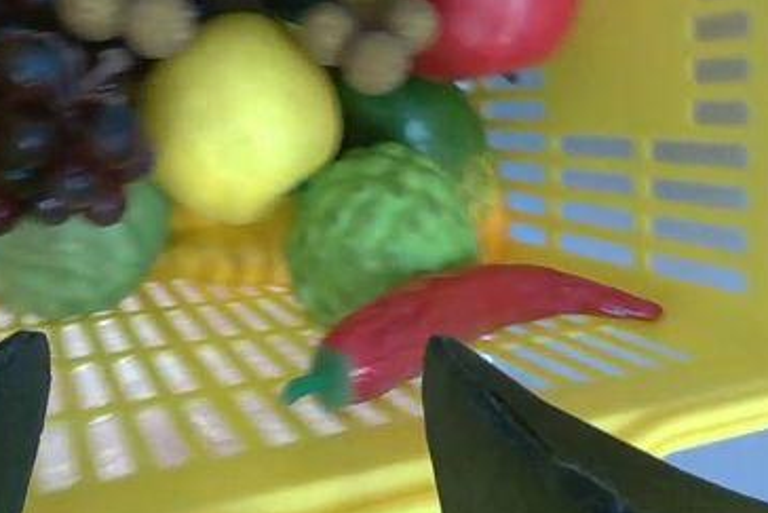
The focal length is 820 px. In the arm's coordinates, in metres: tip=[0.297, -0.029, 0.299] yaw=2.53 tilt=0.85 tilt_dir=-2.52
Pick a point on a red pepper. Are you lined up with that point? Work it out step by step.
Red pepper: pixel (370, 353)
Spot straight below the gripper: (79, 260)
Offset right in the picture ≈ 0.072 m
Offset up in the picture ≈ -0.021 m
Picture right, in the arm's axes = (cos(yaw), sin(yaw)) = (cos(2.53), sin(2.53)) = (-0.819, 0.574)
Picture up, in the arm's axes = (-sin(yaw), cos(yaw)) = (-0.574, -0.819)
Move = offset right * picture right + offset up * picture up = 0.072 * (-0.819, 0.574) + (-0.021) * (-0.574, -0.819) = (-0.047, 0.059) m
New position = tip + move = (0.297, -0.029) + (-0.047, 0.059) = (0.250, 0.030) m
Distance to move = sqrt((-0.047)^2 + 0.059^2) = 0.075 m
Lined up (within 0.02 m)? 0.075 >= 0.02, so no
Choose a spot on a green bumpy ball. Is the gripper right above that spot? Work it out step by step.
Green bumpy ball: pixel (385, 220)
Spot straight below the gripper: (79, 260)
Offset right in the picture ≈ 0.103 m
Offset up in the picture ≈ 0.017 m
Picture right, in the arm's axes = (cos(yaw), sin(yaw)) = (cos(2.53), sin(2.53)) = (-0.819, 0.574)
Picture up, in the arm's axes = (-sin(yaw), cos(yaw)) = (-0.574, -0.819)
Move = offset right * picture right + offset up * picture up = 0.103 * (-0.819, 0.574) + 0.017 * (-0.574, -0.819) = (-0.094, 0.045) m
New position = tip + move = (0.297, -0.029) + (-0.094, 0.045) = (0.203, 0.016) m
Distance to move = sqrt((-0.094)^2 + 0.045^2) = 0.104 m
Lined up (within 0.02 m)? 0.104 >= 0.02, so no
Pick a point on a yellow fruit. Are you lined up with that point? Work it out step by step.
Yellow fruit: pixel (239, 106)
Spot straight below the gripper: (79, 260)
Offset right in the picture ≈ 0.051 m
Offset up in the picture ≈ 0.058 m
Picture right, in the arm's axes = (cos(yaw), sin(yaw)) = (cos(2.53), sin(2.53)) = (-0.819, 0.574)
Picture up, in the arm's axes = (-sin(yaw), cos(yaw)) = (-0.574, -0.819)
Move = offset right * picture right + offset up * picture up = 0.051 * (-0.819, 0.574) + 0.058 * (-0.574, -0.819) = (-0.075, -0.018) m
New position = tip + move = (0.297, -0.029) + (-0.075, -0.018) = (0.222, -0.047) m
Distance to move = sqrt((-0.075)^2 + (-0.018)^2) = 0.077 m
Lined up (within 0.02 m)? 0.077 >= 0.02, so no
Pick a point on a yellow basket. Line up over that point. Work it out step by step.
Yellow basket: pixel (684, 153)
Spot straight below the gripper: (79, 260)
Offset right in the picture ≈ 0.219 m
Offset up in the picture ≈ 0.043 m
Picture right, in the arm's axes = (cos(yaw), sin(yaw)) = (cos(2.53), sin(2.53)) = (-0.819, 0.574)
Picture up, in the arm's axes = (-sin(yaw), cos(yaw)) = (-0.574, -0.819)
Move = offset right * picture right + offset up * picture up = 0.219 * (-0.819, 0.574) + 0.043 * (-0.574, -0.819) = (-0.204, 0.090) m
New position = tip + move = (0.297, -0.029) + (-0.204, 0.090) = (0.093, 0.061) m
Distance to move = sqrt((-0.204)^2 + 0.090^2) = 0.223 m
Already lined up (within 0.02 m)? 0.223 >= 0.02, so no
